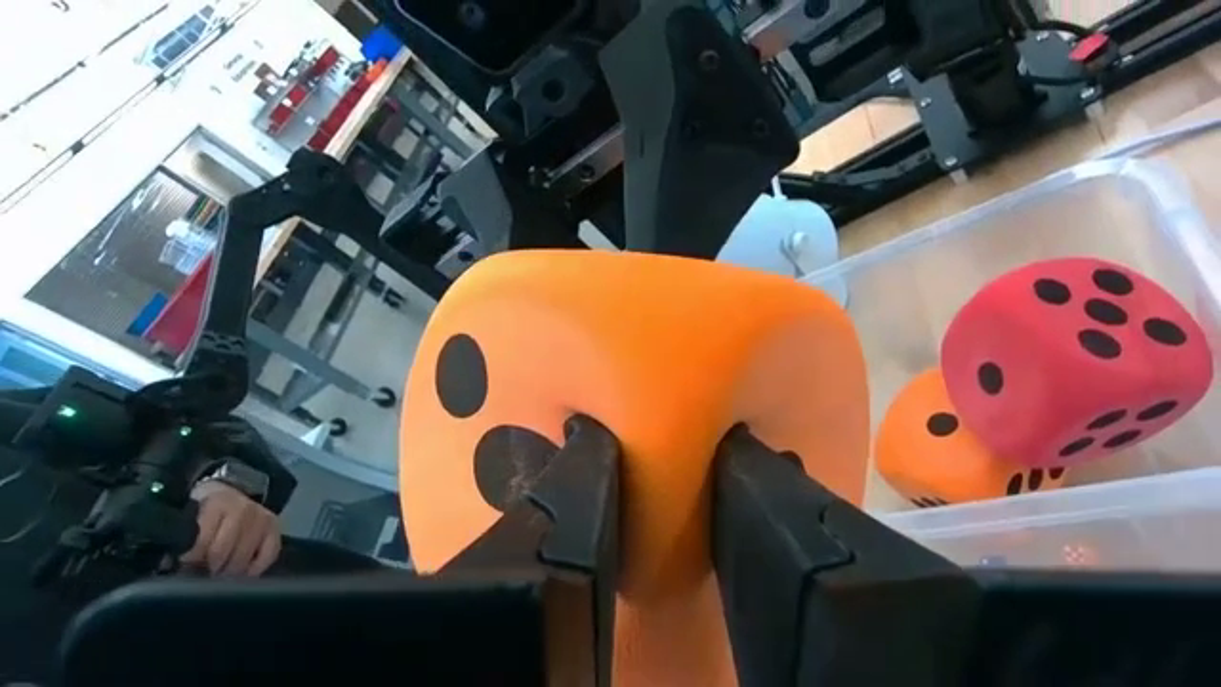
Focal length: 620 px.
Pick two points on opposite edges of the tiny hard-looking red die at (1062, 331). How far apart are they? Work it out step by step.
Real size ≈ 9.9 cm
Endpoints: (1036, 264), (1111, 452)
Size in pixels = √((1111 - 1036)² + (452 - 264)²) = 202 px
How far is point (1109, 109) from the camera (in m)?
0.51
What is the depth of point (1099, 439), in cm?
29.6
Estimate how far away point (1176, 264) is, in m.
0.29
